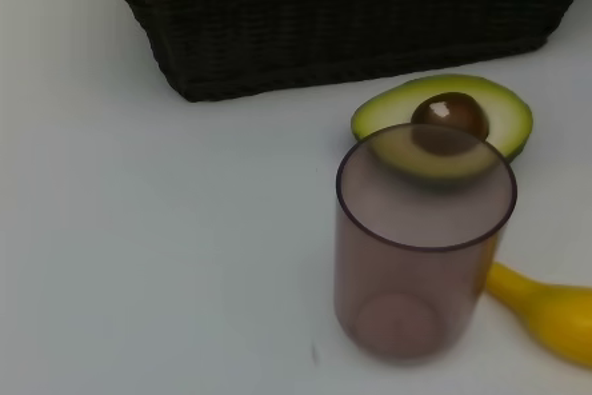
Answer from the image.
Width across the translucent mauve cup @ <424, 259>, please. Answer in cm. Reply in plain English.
Something like 6.1 cm.
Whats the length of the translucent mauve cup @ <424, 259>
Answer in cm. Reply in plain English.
Somewhere around 10.4 cm.
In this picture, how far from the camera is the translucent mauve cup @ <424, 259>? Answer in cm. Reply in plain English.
That's 30.1 cm.
